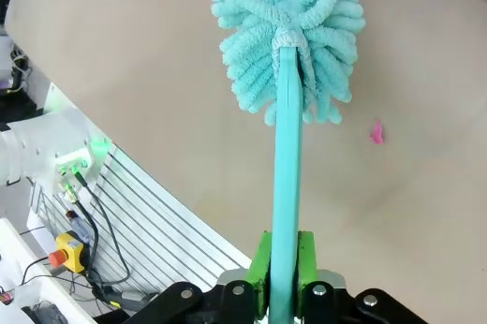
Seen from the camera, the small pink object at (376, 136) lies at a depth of thirty-four centimetres.
